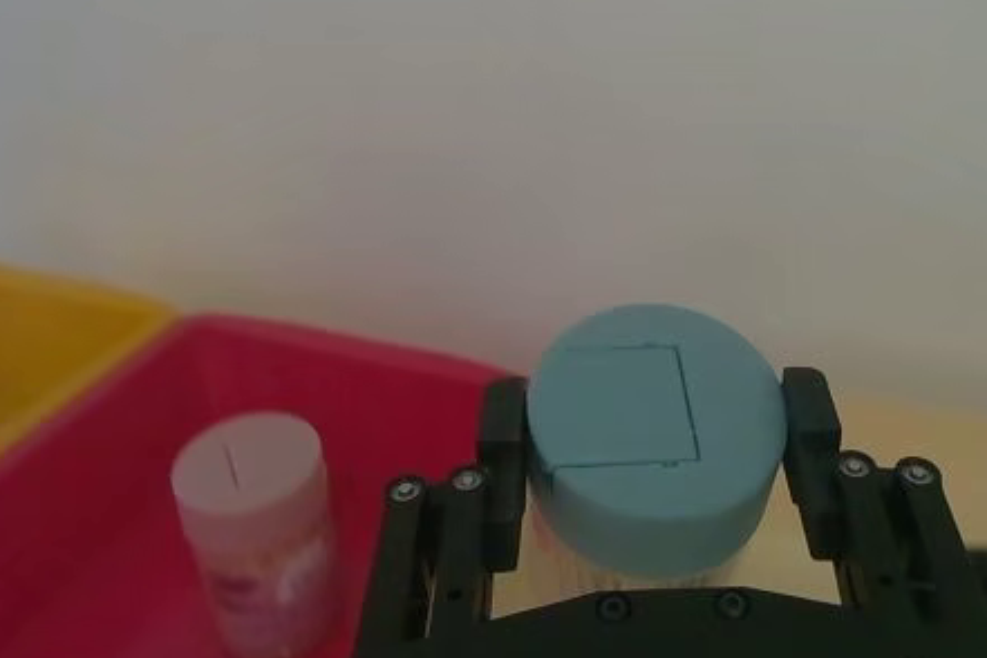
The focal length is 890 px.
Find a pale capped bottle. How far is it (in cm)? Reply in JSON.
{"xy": [254, 536], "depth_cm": 29.5}
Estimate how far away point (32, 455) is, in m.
0.33
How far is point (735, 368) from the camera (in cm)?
16.6
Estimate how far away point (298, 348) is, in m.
0.40
